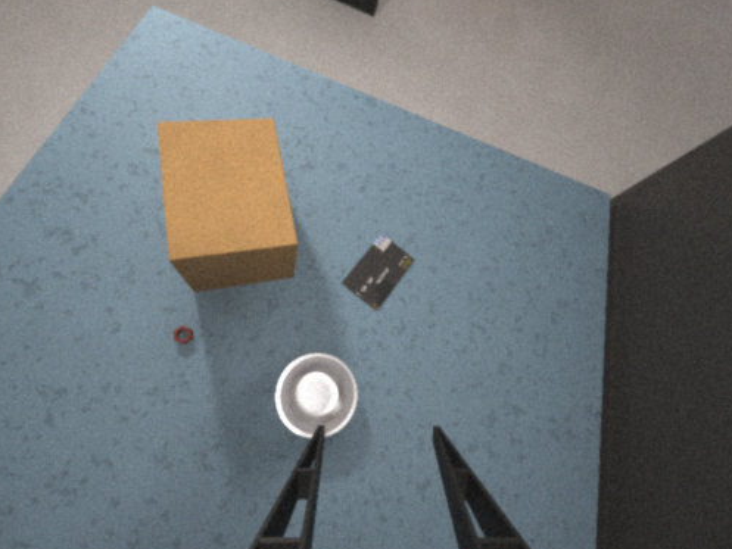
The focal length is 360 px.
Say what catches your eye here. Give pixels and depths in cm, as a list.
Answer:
- box [226, 202]: 32.6 cm
- bowl [315, 395]: 38.1 cm
- card [377, 273]: 44.4 cm
- nut [183, 328]: 36.9 cm

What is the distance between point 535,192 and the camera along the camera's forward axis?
542 mm

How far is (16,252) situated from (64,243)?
0.041 metres

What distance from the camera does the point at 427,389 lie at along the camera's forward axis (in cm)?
41.3

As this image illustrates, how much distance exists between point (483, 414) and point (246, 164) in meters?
0.369

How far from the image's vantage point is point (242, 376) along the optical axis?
375mm

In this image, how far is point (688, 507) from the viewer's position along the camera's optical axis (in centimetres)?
34.5

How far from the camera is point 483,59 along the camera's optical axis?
6.469ft

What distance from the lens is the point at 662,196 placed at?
19.75 inches

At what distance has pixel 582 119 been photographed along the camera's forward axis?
199.1 cm

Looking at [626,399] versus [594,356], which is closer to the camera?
[626,399]

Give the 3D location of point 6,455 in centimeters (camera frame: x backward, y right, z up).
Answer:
(-31.3, -31.1, -15.7)

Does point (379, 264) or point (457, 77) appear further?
point (457, 77)

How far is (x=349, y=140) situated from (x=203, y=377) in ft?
1.134

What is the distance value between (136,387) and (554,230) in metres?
0.552

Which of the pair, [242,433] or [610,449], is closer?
[242,433]

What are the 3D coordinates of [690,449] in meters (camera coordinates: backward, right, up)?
(-0.361, 0.320, -0.173)

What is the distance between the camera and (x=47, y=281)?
0.363 meters
